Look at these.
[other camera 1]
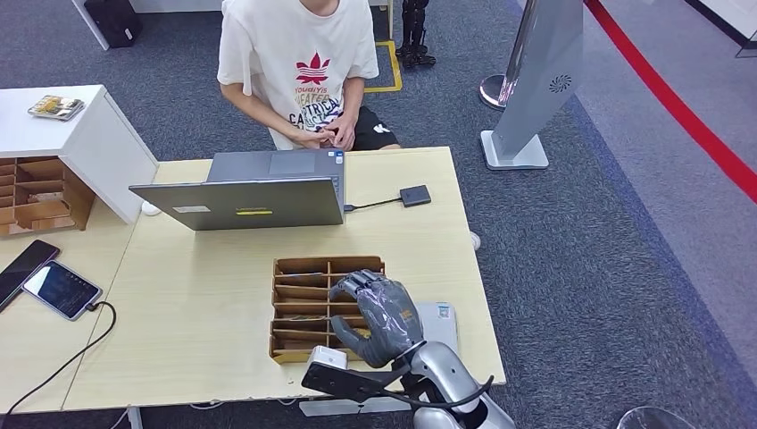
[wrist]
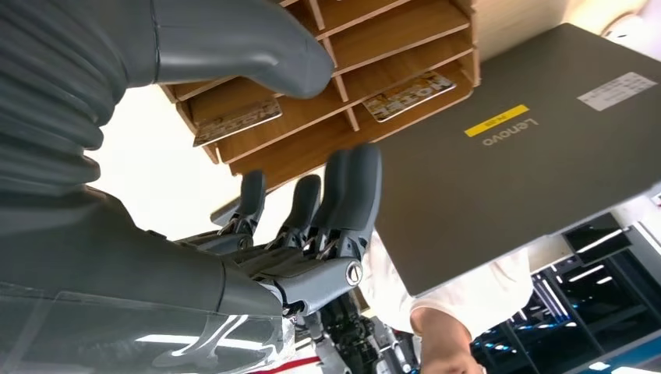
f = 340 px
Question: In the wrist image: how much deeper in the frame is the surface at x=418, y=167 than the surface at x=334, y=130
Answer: by 10.1 cm

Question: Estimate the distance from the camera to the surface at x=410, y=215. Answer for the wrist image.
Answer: About 33.6 cm from the camera.

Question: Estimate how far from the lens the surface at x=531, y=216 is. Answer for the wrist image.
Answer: 29.9 cm from the camera.

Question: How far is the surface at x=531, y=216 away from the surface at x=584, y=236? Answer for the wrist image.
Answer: About 255.8 cm.

